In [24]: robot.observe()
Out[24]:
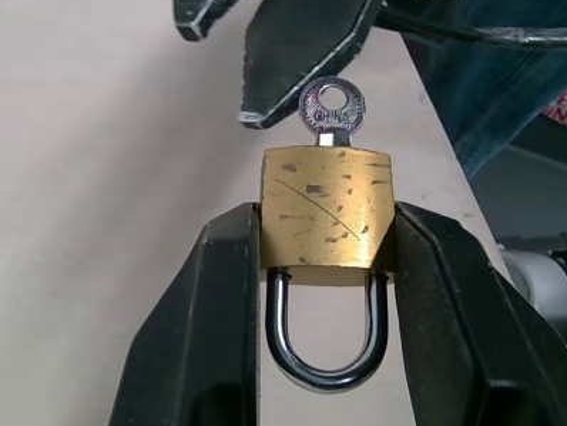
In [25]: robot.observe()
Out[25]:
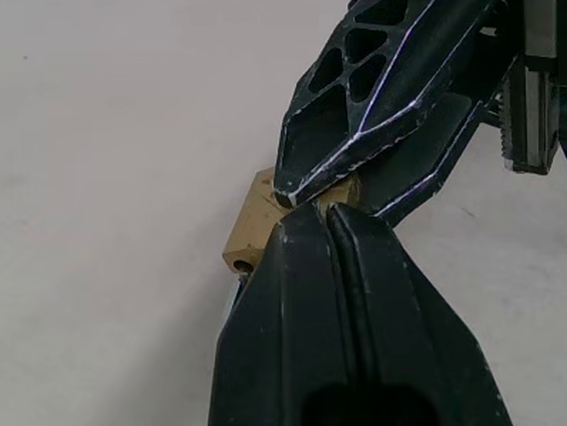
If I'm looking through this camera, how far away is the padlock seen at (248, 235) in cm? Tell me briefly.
Estimated at 11.4 cm.
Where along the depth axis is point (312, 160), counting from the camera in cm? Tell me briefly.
Estimated at 10.7 cm.
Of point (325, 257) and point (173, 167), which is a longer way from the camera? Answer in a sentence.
Point (173, 167) is deeper.
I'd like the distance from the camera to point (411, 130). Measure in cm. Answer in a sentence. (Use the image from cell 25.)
Its depth is about 10.8 cm.
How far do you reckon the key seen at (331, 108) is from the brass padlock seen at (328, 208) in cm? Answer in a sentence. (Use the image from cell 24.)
That's roughly 2.2 cm.
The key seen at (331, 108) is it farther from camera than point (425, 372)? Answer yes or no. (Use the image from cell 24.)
Yes
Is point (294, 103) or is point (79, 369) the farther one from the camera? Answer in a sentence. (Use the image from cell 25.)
Point (79, 369) is farther.
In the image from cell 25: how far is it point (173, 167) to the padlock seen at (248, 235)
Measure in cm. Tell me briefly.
About 17.7 cm, straight-line.
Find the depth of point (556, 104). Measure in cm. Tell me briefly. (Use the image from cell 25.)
Somewhere near 15.3 cm.
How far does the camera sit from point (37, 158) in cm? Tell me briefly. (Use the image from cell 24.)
About 22.7 cm.
